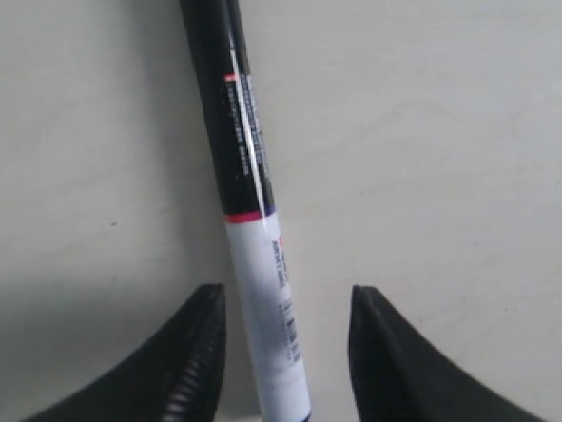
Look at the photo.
(1) Depth estimate for the slim white-and-black marker at (257, 275), please. (in millimeters) Digits only.
Solution: 130
(2) What's the straight distance from the slim white-and-black marker at (257, 275) over to the spot at (325, 398) in millimeters? Digits only.
Solution: 55
(3) The spot at (390, 159) is how far from the spot at (141, 269) in millimeters? Digits only.
Solution: 81
(4) Checking: how far is the spot at (164, 79) from the spot at (263, 110) in millimeters? Digits only.
Solution: 28
(5) Is the spot at (104, 60) more distant from the camera than 200 mm? True or false?
Solution: false
(6) Tell me how far into the scene the spot at (390, 159) sits, measured from the camera. (in millimeters) Digits only.
Solution: 140
